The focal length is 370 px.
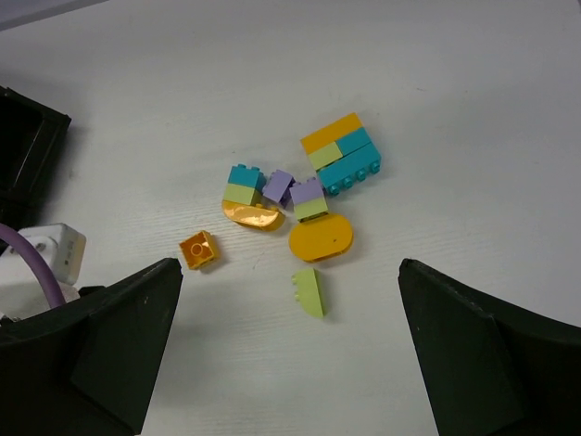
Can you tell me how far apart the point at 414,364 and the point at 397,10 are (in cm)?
38.8

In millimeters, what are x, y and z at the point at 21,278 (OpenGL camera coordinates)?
(-173, -39, -231)

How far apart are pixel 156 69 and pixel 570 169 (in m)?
0.487

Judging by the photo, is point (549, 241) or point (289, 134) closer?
point (549, 241)

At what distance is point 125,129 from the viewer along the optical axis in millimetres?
462

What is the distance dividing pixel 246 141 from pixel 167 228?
0.137m

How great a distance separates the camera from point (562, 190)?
0.350 m

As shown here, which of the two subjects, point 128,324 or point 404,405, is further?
point 404,405

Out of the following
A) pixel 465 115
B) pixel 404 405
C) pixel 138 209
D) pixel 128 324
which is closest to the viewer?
pixel 128 324

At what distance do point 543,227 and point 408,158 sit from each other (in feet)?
0.469

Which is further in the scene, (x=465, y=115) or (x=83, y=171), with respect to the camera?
(x=83, y=171)

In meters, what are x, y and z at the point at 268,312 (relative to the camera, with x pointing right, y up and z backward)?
(-0.023, -0.097, -0.379)

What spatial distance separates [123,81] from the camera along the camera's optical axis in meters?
0.478

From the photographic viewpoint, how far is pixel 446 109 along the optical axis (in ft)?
1.272

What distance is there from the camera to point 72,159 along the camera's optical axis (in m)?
0.468

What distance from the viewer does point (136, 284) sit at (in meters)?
0.112

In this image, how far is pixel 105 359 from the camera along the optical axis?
0.298 ft

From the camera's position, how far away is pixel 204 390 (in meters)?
0.375

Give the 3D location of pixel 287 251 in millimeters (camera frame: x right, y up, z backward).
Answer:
(-3, -36, -388)

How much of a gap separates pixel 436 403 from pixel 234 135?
0.370 m

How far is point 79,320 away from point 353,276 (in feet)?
1.019

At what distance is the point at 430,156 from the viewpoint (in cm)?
38.1

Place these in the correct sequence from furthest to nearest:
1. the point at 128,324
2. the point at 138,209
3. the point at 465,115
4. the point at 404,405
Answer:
the point at 138,209, the point at 465,115, the point at 404,405, the point at 128,324
